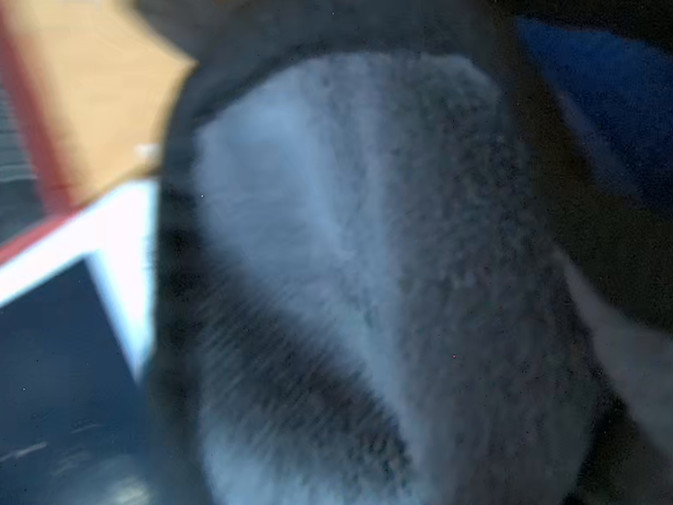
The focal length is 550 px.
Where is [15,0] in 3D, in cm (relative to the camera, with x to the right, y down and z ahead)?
(-8.3, -6.4, 16.4)

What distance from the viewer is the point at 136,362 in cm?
17.2

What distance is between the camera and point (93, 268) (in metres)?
0.17

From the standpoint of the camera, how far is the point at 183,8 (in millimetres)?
133

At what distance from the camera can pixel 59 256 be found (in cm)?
17.9

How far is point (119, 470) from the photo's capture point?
188 millimetres

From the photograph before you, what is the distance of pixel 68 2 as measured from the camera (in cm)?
15.4

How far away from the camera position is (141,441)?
0.18 m

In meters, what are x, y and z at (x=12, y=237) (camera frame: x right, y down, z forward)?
(-0.090, -0.006, 0.188)

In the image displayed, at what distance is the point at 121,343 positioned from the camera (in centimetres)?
17.3

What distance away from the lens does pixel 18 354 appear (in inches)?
7.91
